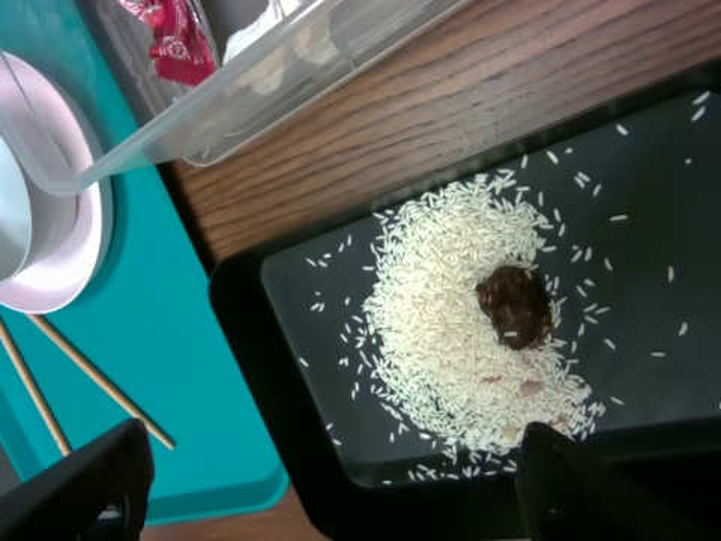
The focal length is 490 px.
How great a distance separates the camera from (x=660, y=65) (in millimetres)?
210

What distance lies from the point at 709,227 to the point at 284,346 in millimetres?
228

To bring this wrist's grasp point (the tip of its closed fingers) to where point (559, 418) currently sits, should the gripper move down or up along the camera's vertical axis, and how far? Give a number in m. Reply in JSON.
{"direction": "down", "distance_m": 0.043}

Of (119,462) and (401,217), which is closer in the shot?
(119,462)

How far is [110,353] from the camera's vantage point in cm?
36.4

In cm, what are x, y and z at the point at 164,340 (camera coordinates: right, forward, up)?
(-14.1, 34.2, -5.0)

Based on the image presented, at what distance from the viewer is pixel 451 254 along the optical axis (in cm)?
25.6

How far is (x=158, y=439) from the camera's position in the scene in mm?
371

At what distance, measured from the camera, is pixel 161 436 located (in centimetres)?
36.5

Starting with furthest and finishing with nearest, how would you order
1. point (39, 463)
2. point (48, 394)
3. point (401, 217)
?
1. point (39, 463)
2. point (48, 394)
3. point (401, 217)

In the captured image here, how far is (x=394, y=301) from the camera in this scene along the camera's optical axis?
0.28 m

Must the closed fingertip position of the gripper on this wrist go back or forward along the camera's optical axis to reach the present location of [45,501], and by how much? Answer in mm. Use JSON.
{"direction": "back", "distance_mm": 34}

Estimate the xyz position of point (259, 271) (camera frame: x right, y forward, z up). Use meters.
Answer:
(-0.063, 0.298, 0.000)

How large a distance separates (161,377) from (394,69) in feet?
0.88

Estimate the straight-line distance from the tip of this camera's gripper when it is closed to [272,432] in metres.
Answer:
0.20

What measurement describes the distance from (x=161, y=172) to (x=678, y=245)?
11.34 inches

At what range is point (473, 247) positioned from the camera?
0.825 feet

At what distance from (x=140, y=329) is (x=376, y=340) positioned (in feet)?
0.59

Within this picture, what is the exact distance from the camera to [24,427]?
17.02 inches

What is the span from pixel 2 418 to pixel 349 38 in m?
0.45

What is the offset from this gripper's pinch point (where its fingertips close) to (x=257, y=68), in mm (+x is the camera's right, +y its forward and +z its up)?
(-32, 80, 108)

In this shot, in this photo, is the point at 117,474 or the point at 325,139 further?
the point at 325,139

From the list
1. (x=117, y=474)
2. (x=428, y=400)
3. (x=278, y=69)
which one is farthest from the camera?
(x=428, y=400)

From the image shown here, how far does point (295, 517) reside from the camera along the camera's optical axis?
0.35m

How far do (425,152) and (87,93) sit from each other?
21.4 cm

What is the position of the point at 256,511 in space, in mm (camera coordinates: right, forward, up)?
(-79, 360, -181)

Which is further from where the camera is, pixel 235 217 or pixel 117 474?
pixel 235 217
